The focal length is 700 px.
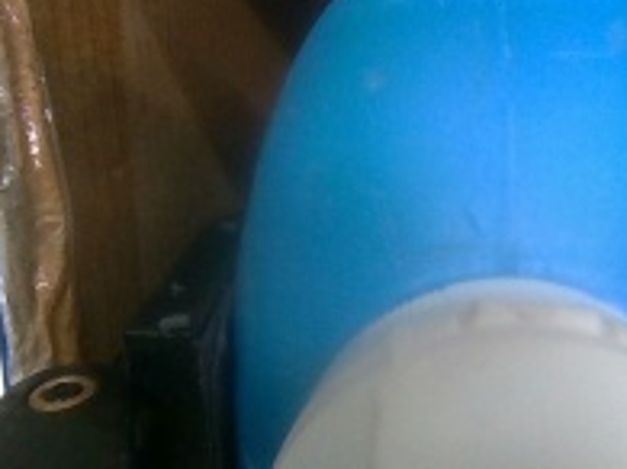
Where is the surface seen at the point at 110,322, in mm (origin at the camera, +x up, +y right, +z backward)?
(-9, -21, -76)

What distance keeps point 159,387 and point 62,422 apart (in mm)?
10

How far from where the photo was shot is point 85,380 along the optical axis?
2.76 inches

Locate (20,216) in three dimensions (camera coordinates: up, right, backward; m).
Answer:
(0.002, -0.029, -0.075)

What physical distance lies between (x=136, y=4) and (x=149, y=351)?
0.169 feet

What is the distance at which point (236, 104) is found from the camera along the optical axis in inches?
5.20

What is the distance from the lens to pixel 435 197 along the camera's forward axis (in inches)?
2.68

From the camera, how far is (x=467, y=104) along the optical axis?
6.9 centimetres

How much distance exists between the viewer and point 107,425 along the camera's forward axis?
65mm

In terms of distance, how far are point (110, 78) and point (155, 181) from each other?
0.047ft

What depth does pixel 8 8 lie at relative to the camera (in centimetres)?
7.1

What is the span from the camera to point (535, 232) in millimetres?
66

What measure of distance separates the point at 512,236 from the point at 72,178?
4.8cm

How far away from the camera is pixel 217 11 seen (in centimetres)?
11.8

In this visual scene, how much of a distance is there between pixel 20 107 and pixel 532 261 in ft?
0.173

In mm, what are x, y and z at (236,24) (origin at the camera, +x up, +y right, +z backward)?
(40, -14, -135)

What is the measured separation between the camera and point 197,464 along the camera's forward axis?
0.075 meters
